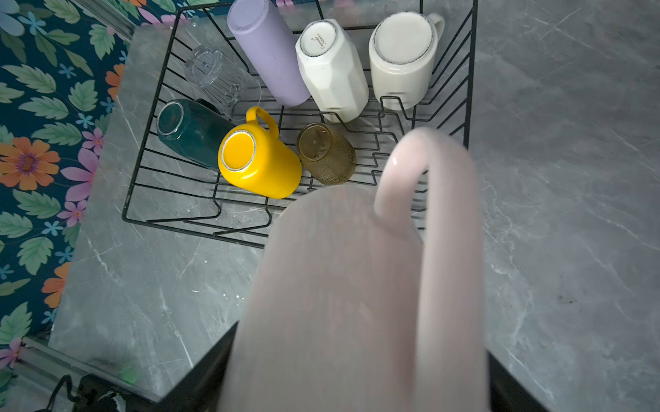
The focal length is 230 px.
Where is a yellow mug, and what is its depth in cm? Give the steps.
Location: (260, 165)
Endpoints: (230, 131), (294, 189)
Span in the image = √((294 − 230)² + (189 − 131)²) = 86 px
Physical span ≈ 11.5 cm
Distance from the camera = focal length × physical span ÷ span in the image = 230 × 11.5 ÷ 86 = 30.8 cm
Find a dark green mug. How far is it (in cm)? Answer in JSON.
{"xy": [193, 129], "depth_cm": 31.3}
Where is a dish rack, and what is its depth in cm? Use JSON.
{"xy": [189, 185], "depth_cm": 46.7}
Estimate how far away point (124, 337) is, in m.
0.448
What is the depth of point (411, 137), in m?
0.067
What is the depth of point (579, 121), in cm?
31.1
